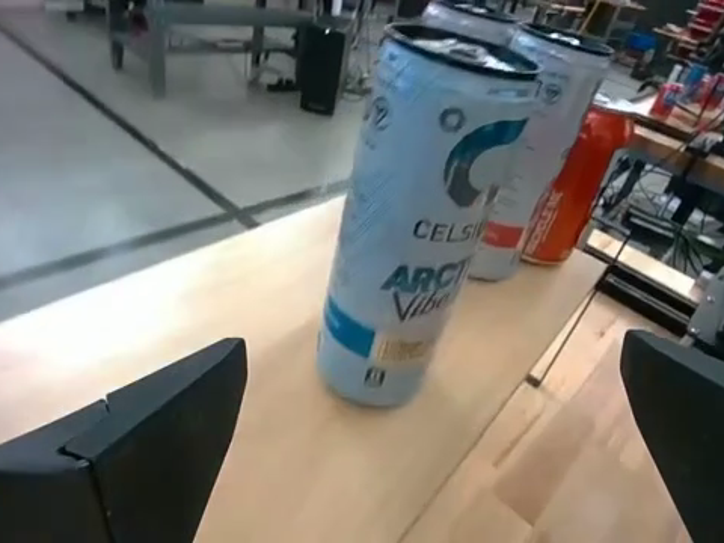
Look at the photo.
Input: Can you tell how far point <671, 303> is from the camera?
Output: 62.4 centimeters.
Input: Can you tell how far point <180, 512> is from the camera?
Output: 8.1 centimeters.
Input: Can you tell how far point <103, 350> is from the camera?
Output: 22.6 centimeters.
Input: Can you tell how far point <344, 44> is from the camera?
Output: 311.6 centimeters.
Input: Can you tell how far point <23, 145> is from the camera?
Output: 228.4 centimeters.
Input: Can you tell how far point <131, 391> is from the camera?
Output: 7.9 centimeters.
